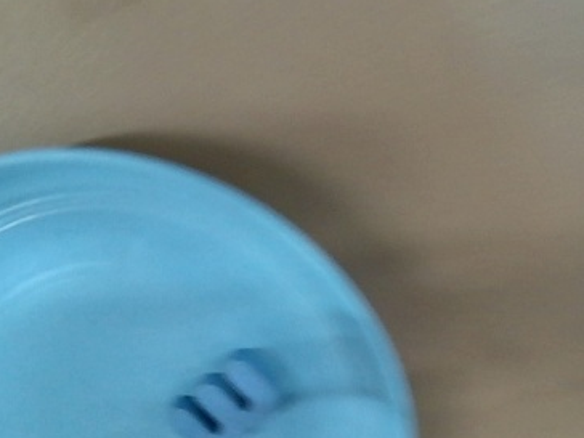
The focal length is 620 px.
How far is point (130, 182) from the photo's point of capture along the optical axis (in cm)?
18.5

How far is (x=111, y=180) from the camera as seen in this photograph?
0.185m

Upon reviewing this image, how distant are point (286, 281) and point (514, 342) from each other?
80 millimetres

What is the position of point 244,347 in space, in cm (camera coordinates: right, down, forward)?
(-1.6, 4.3, 20.5)

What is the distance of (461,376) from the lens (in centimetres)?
20.8

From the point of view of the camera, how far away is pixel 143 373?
0.211 m

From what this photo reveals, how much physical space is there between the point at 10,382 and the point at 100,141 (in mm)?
91

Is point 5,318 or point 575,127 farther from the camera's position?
point 5,318

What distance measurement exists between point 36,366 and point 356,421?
0.111m

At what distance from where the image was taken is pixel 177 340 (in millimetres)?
207

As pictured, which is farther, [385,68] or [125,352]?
[125,352]

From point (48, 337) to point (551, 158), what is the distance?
0.567 ft

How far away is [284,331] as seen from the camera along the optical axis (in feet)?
0.662

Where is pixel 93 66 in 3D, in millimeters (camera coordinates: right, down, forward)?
(-60, -46, 192)

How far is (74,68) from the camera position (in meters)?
0.192

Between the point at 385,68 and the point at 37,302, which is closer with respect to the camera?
the point at 385,68

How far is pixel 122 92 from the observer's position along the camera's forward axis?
19.3 cm

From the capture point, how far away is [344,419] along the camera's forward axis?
0.675 ft

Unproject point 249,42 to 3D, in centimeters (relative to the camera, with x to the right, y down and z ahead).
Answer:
(-1.2, -5.2, 18.7)

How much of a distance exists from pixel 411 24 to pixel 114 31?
0.088 meters

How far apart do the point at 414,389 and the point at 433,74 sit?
104 mm
